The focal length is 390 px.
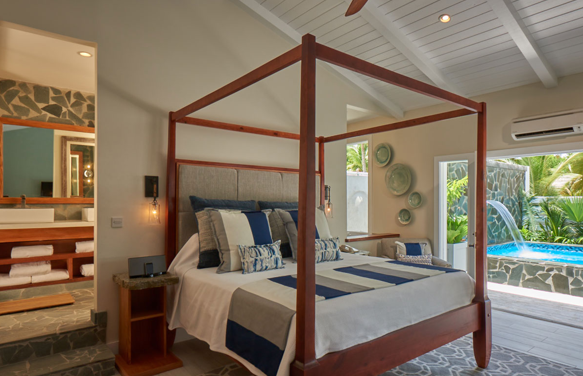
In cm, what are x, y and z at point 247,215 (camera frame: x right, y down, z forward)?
(-38, 25, 356)

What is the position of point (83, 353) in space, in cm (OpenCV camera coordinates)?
(-165, 133, 320)

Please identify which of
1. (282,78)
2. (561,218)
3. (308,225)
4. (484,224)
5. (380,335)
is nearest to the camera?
(308,225)

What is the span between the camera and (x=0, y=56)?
4.20 meters

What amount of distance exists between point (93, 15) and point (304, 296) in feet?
10.3

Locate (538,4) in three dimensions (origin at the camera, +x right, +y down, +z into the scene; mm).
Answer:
(2222, -1637, 3435)

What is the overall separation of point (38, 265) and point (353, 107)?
446 centimetres

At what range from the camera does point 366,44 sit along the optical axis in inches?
188

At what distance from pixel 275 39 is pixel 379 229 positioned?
3.30 metres

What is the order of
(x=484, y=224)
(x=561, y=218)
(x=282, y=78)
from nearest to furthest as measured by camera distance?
(x=484, y=224), (x=282, y=78), (x=561, y=218)

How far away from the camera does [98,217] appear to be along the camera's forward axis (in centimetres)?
347

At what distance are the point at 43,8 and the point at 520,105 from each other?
4.91 meters

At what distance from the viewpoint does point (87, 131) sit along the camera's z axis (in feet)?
17.7

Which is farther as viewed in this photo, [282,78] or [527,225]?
[527,225]

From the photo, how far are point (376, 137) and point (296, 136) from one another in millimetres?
2160

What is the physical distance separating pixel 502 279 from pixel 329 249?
4145 mm

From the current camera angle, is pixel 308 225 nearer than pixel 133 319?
Yes

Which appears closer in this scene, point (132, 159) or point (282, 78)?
point (132, 159)

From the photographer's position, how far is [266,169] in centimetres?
445

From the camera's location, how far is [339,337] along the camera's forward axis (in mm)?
2115

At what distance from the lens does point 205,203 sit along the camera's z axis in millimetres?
3761

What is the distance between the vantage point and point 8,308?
13.4 feet

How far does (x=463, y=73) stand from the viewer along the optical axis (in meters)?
4.73
